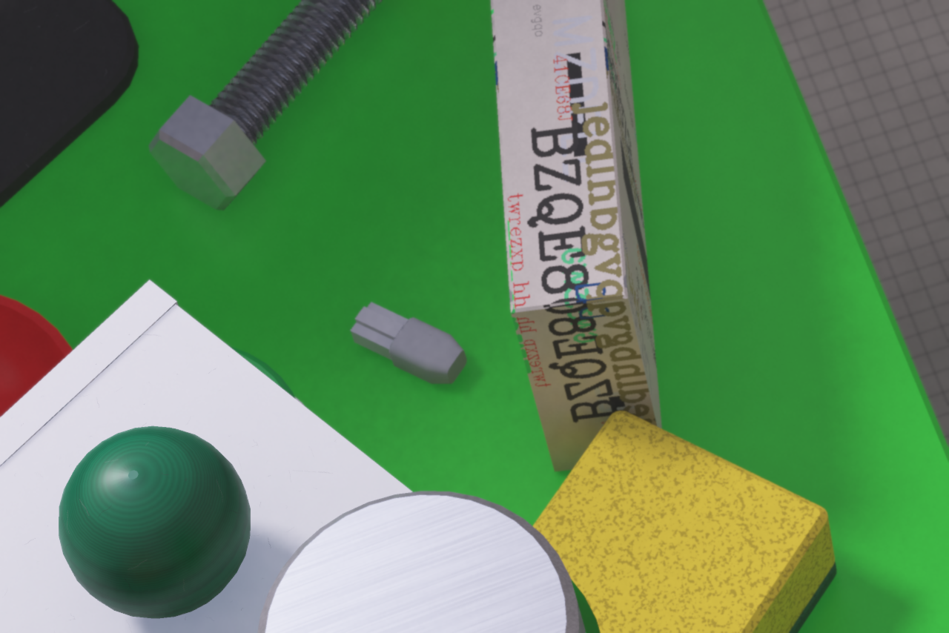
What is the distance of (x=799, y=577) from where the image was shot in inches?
44.99

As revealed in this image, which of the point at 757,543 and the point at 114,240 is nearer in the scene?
the point at 757,543

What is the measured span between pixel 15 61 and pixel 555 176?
0.769 feet

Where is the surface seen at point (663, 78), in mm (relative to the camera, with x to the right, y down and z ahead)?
(59, -75, 1274)

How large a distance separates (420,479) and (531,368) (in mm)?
74

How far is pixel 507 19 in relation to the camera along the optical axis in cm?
118.1

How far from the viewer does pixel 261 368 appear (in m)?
1.103

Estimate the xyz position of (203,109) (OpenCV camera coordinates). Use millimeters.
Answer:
(-84, -64, 1256)

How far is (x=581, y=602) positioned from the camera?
2.403ft

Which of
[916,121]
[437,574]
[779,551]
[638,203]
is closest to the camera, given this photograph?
[437,574]

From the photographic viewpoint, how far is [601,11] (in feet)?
3.864

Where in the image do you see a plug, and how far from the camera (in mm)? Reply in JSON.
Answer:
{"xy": [410, 345], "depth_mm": 1221}

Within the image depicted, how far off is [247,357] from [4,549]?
0.812 feet

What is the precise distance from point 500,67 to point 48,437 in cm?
32.6

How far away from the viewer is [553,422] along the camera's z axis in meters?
1.179

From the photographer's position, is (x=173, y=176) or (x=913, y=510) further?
(x=173, y=176)

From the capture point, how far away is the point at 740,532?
114.3 centimetres

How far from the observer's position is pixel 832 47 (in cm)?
219.9
